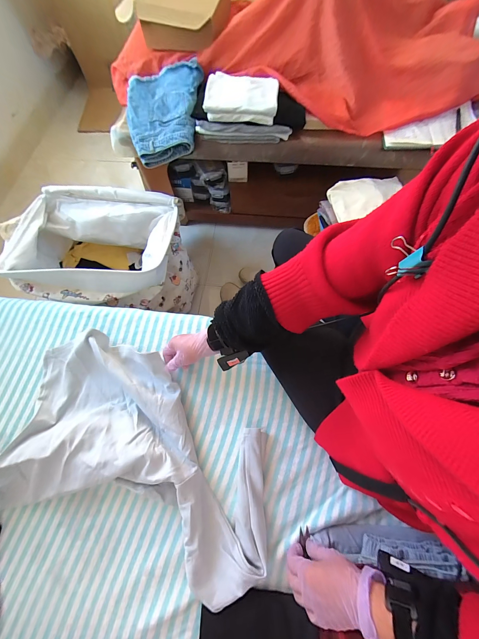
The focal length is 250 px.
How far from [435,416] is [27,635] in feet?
2.462

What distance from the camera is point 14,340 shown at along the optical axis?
63.1 cm

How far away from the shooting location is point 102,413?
0.540 meters

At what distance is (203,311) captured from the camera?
3.935 ft

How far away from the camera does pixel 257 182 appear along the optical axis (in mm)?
1029

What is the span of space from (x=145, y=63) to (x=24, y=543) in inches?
56.35

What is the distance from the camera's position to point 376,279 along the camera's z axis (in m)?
0.288

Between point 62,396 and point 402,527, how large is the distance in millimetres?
757

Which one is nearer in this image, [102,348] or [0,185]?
[102,348]

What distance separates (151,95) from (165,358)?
3.090ft

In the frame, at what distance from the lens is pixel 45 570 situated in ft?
1.543

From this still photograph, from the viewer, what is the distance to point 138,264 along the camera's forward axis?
39.92 inches

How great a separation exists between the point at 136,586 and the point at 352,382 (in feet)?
1.782

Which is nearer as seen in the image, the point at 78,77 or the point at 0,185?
the point at 0,185

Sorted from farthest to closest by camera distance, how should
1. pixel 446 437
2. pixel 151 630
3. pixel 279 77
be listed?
1. pixel 279 77
2. pixel 151 630
3. pixel 446 437

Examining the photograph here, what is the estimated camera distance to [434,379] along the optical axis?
0.229m

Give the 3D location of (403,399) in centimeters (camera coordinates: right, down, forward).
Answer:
(15.3, 7.4, 23.1)

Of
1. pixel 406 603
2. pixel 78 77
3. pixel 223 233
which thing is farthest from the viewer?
pixel 78 77

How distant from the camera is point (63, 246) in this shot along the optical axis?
1068 millimetres

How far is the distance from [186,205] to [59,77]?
140.9 cm

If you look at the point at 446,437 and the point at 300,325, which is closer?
the point at 446,437

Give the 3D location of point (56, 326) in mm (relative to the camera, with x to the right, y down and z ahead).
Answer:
(-472, 17, 638)

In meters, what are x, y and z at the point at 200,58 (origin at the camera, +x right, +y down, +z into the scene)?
(-0.134, -0.897, 0.849)
